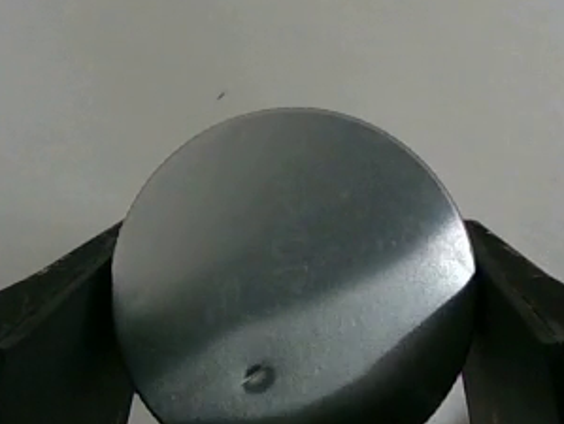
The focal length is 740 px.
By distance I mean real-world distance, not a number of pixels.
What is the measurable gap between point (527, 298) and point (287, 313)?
3.6 cm

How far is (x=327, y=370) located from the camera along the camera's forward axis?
0.112 m

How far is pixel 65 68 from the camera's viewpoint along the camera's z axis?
36.2 centimetres

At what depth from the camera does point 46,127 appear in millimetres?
353

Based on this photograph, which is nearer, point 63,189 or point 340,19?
point 63,189

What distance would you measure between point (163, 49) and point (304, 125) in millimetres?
268

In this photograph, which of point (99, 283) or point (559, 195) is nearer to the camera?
point (99, 283)

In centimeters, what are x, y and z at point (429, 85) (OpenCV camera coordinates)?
(8.0, -6.8, 39.0)

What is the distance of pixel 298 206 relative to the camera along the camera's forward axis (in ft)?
0.384

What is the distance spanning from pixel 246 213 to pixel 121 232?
2.0cm

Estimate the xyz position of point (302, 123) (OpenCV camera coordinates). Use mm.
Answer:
(4, -15, 122)

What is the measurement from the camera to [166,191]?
120 millimetres

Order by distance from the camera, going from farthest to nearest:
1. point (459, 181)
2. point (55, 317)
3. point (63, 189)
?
1. point (459, 181)
2. point (63, 189)
3. point (55, 317)

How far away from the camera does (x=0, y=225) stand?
1.106ft

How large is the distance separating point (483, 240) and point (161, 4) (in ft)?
0.967

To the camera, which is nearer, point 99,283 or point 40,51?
point 99,283

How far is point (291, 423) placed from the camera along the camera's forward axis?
0.362 ft

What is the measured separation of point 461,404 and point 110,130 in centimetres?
21.0

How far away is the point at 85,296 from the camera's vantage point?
113mm

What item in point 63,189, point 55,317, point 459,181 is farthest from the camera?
point 459,181

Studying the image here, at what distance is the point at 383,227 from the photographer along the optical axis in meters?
0.116

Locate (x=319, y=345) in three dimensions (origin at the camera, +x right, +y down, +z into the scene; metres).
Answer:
(0.006, 0.020, 0.112)

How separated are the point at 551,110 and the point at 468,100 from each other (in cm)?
4.9
